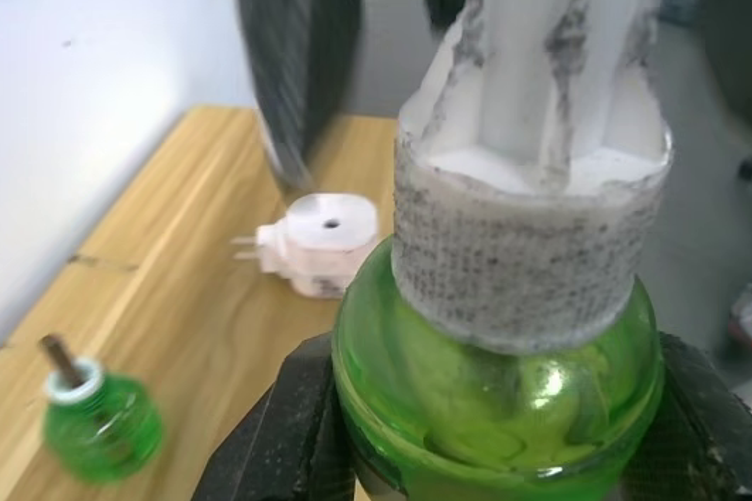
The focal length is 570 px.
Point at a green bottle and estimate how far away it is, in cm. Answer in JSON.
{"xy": [101, 425], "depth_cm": 24.4}
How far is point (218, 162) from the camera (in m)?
0.453
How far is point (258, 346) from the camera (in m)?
0.312
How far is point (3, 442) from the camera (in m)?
0.263
